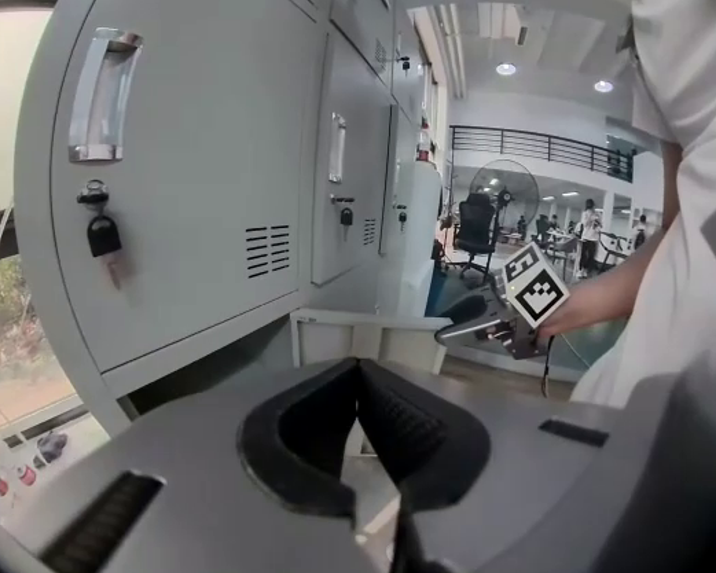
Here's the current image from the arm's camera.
Along the camera's viewing axis, point 331,157 is 11.0 in out.
The vector from point 216,117 to point 186,261 has a length of 5.5 in.
Of the two, point 472,90 and point 186,261, the one nearest the camera is point 186,261.
The photo places point 312,360 at a depth of 14.4 in.
Point 179,305 is at a depth of 6.3 in.
